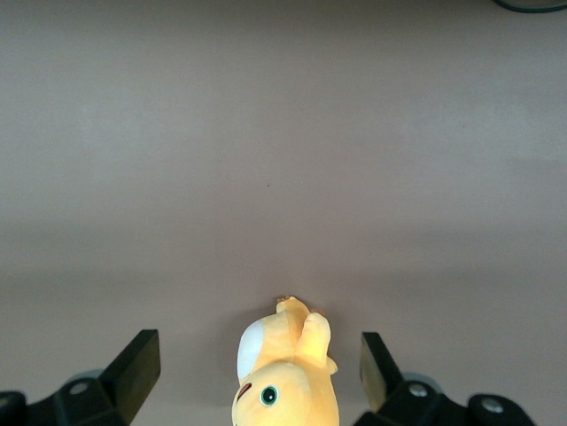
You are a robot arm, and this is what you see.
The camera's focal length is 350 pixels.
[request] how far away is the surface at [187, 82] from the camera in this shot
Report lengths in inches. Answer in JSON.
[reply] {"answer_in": 20.3}
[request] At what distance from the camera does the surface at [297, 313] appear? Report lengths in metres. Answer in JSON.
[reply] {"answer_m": 0.508}
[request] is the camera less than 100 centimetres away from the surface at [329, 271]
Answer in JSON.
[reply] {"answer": true}
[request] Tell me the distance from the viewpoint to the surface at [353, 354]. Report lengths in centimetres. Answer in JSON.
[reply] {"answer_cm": 58.2}
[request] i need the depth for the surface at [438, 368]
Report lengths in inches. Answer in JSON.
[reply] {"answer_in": 22.4}
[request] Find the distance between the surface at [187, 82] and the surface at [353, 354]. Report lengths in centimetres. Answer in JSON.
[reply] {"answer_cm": 50.1}
